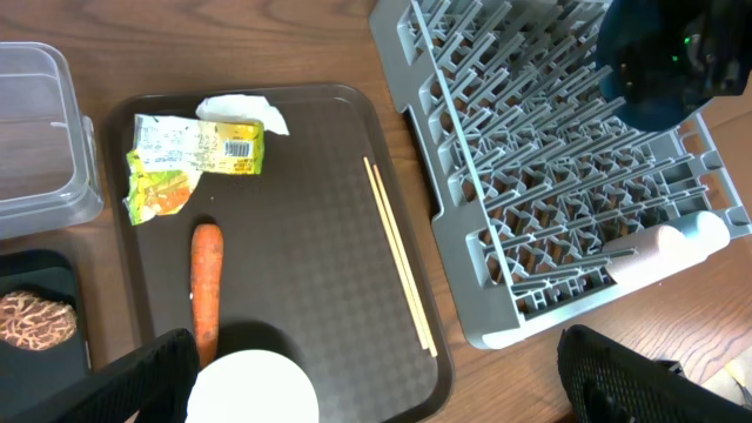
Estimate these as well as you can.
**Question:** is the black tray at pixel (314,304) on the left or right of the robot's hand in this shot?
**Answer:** Left

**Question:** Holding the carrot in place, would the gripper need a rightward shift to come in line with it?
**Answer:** No

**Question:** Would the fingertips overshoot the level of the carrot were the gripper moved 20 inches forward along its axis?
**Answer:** Yes

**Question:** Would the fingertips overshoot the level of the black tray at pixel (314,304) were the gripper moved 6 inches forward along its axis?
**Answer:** No

